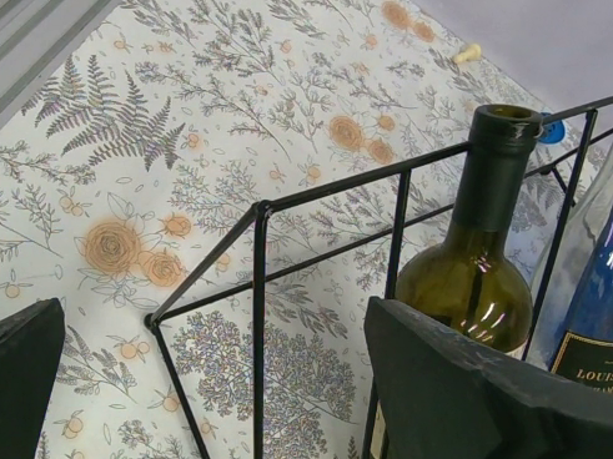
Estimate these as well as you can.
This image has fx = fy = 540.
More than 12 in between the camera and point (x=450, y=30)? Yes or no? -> yes
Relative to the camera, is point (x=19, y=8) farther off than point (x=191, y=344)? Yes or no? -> yes
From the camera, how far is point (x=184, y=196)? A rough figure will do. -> around 17 in
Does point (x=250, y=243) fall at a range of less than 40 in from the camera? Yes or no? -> yes
